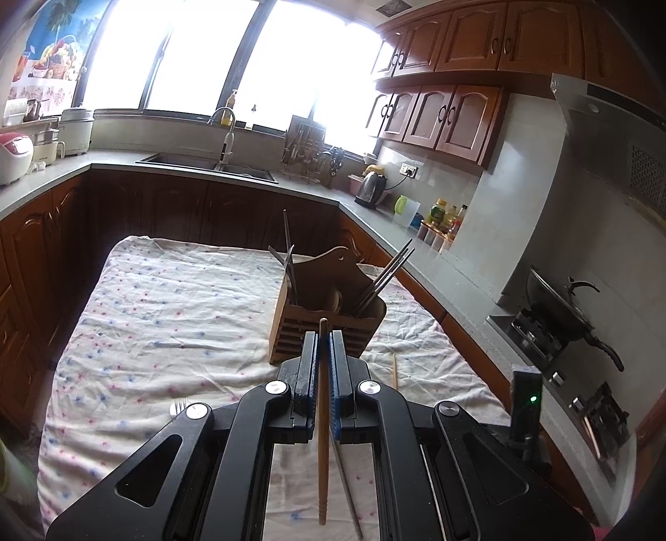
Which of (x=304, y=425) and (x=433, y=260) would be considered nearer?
(x=304, y=425)

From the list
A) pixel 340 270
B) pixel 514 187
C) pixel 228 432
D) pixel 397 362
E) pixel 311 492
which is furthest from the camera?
pixel 514 187

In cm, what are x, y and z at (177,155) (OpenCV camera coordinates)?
(-94.7, -78.0, 139.2)

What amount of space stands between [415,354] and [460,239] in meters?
0.731

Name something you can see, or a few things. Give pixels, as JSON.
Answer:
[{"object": "wooden utensil holder", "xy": [329, 329]}, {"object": "wooden chopstick", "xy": [323, 416]}]

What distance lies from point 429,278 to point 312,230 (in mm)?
805

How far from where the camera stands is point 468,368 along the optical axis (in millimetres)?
499

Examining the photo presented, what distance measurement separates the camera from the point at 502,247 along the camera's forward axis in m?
0.808

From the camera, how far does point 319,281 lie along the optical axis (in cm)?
38.2

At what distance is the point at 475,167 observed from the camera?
93.9 centimetres

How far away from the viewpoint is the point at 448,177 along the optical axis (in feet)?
4.434

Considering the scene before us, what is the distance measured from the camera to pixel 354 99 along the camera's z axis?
1760 millimetres

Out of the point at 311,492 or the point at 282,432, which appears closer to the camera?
the point at 282,432

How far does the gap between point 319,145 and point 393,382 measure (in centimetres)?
156.3

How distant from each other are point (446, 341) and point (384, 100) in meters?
1.714

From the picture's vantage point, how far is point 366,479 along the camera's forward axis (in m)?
0.243

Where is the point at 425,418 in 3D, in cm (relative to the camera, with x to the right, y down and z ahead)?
(3.2, 4.4, 6.4)

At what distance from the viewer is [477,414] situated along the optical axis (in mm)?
378
